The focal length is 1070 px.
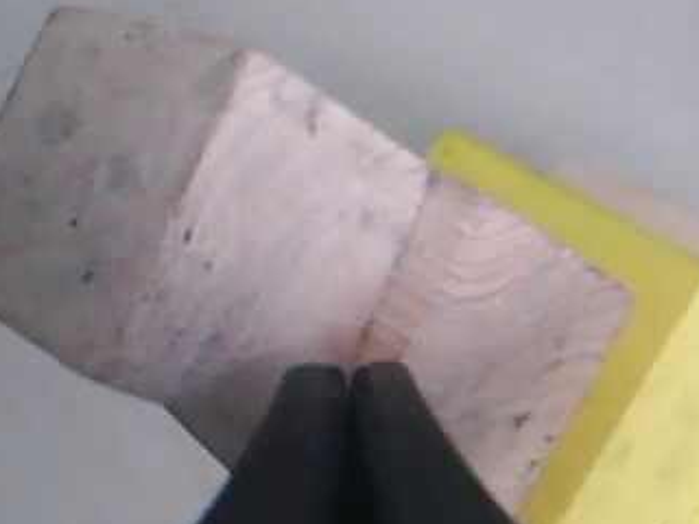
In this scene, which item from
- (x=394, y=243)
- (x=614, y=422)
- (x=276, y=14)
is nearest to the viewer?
(x=394, y=243)

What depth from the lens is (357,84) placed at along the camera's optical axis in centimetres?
41.3

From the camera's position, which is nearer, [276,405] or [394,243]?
[276,405]

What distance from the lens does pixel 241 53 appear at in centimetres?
11.6

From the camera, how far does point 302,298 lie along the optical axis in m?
0.133

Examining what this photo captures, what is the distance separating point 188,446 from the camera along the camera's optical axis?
414 millimetres

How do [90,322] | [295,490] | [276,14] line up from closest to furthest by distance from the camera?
[295,490]
[90,322]
[276,14]

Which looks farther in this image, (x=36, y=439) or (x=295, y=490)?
(x=36, y=439)

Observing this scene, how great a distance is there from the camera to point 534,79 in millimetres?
364

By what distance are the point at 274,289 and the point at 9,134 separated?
39 mm

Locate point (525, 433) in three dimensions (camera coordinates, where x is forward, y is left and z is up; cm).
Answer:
(16.6, -2.6, -2.5)

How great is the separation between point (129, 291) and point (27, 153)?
26 millimetres

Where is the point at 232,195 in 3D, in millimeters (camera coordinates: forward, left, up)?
(120, 13, 7)

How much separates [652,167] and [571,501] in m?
0.182

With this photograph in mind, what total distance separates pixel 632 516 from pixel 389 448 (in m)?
0.103

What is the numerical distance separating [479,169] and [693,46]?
0.166m

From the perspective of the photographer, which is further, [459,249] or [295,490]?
[459,249]

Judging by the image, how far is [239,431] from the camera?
0.445ft

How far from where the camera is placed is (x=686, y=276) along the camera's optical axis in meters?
0.170

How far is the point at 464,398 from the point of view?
0.152 m

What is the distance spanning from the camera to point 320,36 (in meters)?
0.432

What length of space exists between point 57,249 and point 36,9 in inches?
18.92

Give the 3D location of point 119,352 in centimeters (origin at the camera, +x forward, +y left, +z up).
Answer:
(11.9, 2.5, -1.0)
